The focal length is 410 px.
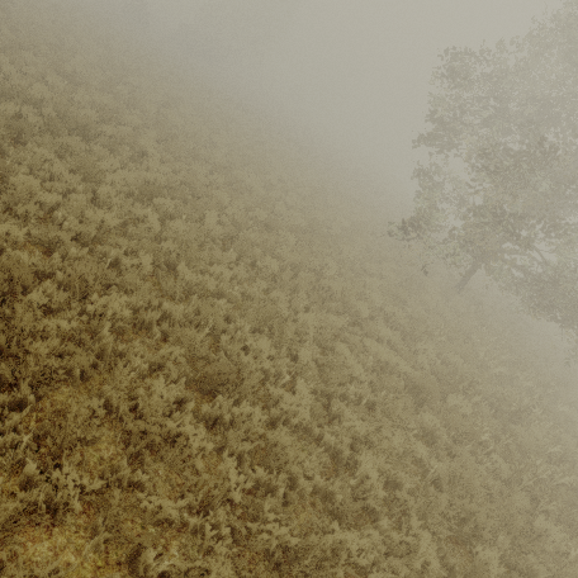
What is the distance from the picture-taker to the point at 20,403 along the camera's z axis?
14.6 ft

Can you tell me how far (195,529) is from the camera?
4552mm

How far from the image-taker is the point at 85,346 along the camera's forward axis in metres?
4.89

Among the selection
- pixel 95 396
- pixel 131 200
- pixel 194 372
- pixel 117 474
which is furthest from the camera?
pixel 131 200

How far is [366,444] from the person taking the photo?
22.8 feet

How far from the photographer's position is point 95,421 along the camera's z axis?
4.33 metres

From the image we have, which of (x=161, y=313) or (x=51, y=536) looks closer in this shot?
(x=51, y=536)

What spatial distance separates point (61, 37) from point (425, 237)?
19.9 m

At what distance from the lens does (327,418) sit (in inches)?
274

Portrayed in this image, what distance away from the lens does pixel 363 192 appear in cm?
2905

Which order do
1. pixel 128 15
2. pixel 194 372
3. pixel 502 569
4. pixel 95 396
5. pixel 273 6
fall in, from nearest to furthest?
1. pixel 95 396
2. pixel 194 372
3. pixel 502 569
4. pixel 128 15
5. pixel 273 6

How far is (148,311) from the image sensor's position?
258 inches

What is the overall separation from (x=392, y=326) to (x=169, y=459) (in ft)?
28.5

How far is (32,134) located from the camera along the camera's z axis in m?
9.24

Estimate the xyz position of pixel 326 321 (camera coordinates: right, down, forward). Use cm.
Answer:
(84, 73, 982)

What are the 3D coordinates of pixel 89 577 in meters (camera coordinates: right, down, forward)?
(-1.84, 2.62, 3.75)

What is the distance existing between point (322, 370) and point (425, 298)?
8.34 meters

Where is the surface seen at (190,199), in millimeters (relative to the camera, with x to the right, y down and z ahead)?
(-2646, -2410, 10489)

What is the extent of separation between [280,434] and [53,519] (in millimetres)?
2871

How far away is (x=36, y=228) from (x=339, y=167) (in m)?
28.3

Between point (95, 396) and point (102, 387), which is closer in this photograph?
point (95, 396)

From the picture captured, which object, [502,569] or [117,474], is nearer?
[117,474]
